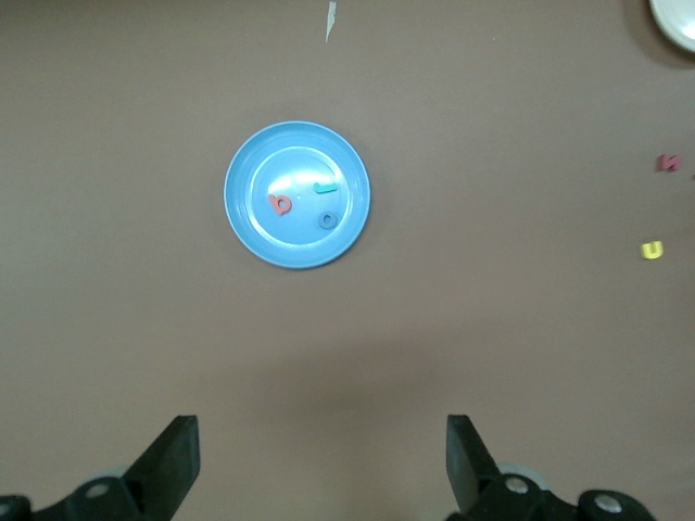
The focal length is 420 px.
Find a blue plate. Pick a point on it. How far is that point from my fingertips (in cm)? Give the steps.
Where the fingertips would meet: pixel (324, 424), depth: about 16.4 cm
Blue plate: pixel (298, 181), depth: about 58.6 cm
Forward = object depth - fingertip depth = 58.6 - 16.4 = 42.2 cm
Right of the fingertips: about -6.3 cm
Down from the fingertips: about -17.8 cm
Distance = sqrt(forward^2 + right^2 + down^2) = sqrt(42.2^2 + (-6.3)^2 + (-17.8)^2) = 46.2 cm
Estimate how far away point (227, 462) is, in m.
0.617
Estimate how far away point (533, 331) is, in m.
0.613
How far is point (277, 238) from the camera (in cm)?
58.7
